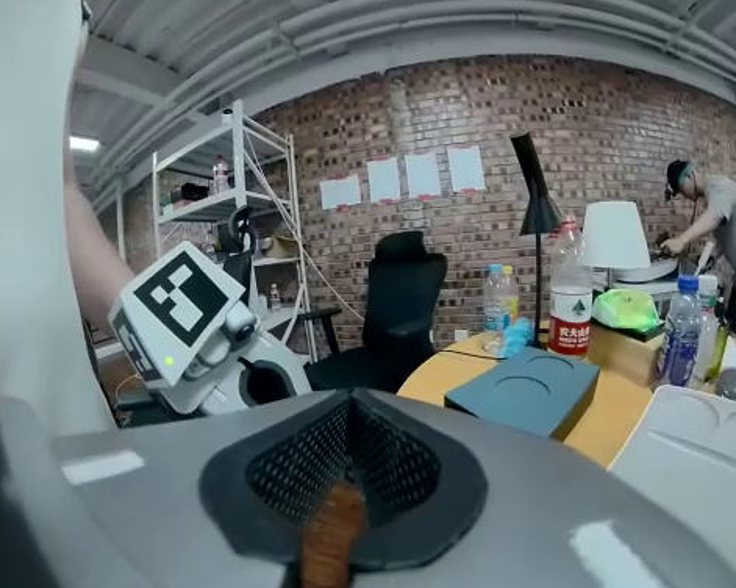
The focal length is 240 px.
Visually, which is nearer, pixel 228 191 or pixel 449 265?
pixel 228 191

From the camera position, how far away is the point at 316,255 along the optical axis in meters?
1.729

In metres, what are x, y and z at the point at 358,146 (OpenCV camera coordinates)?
(-0.055, -1.030, 1.467)

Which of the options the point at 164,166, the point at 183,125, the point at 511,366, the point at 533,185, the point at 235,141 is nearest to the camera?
the point at 511,366

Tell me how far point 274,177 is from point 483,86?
5.434 feet

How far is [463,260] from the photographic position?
1479mm

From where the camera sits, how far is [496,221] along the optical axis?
1.366 m

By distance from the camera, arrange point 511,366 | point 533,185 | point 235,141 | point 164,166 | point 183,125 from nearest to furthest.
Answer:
point 511,366
point 533,185
point 235,141
point 164,166
point 183,125

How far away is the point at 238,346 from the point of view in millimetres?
176

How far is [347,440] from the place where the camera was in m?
0.101

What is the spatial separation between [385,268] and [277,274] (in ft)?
3.051

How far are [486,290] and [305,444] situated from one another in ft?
1.926

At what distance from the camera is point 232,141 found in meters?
1.191

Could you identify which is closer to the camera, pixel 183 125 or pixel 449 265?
pixel 449 265

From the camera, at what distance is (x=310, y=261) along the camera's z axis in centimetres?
174.6

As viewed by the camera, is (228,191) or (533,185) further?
(228,191)

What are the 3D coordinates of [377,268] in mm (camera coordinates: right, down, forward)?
(57, -152, 1389)

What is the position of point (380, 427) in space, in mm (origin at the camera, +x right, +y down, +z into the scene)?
(5, 52, 86)

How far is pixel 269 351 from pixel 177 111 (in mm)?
2711

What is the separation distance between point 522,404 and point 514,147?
49.9 centimetres

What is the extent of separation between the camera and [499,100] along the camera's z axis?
3.790ft

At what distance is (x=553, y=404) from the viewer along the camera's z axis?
0.260 metres

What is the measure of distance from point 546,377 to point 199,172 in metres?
2.383
